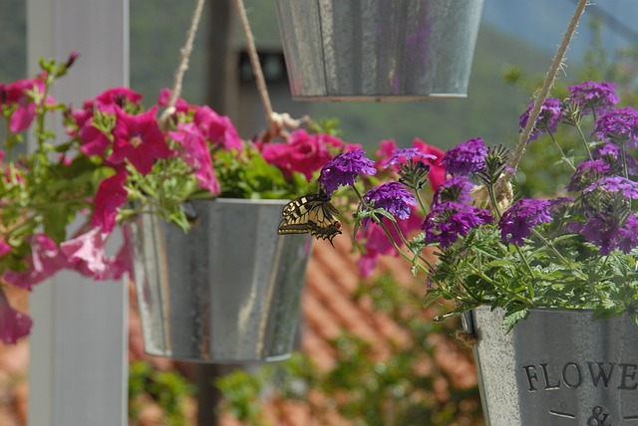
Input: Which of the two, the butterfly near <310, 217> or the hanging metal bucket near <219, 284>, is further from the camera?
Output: From the camera's viewpoint, the farther of the butterfly near <310, 217> and the hanging metal bucket near <219, 284> is the hanging metal bucket.
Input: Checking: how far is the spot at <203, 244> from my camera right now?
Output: Seen from the camera, the spot at <203, 244> lies at a depth of 144.9 cm.
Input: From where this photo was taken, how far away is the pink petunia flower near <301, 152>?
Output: The range from the camera to the pink petunia flower near <301, 152> is 149.2 cm.
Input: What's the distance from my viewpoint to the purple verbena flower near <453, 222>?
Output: The purple verbena flower near <453, 222> lies at roughly 111.0 cm from the camera.
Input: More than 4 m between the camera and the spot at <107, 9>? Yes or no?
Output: no
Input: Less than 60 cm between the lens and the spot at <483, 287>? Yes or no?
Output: no
